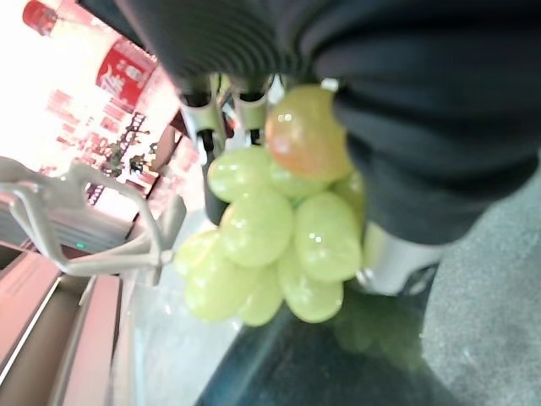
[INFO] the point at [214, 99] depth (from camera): 0.112 metres
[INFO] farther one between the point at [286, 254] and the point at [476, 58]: the point at [286, 254]
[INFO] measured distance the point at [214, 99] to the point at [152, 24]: 0.050 metres
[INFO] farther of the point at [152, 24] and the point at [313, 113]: the point at [313, 113]
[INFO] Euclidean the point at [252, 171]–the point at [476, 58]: 0.080 metres
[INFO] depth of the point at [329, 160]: 0.092 metres
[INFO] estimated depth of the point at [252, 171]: 0.110 metres
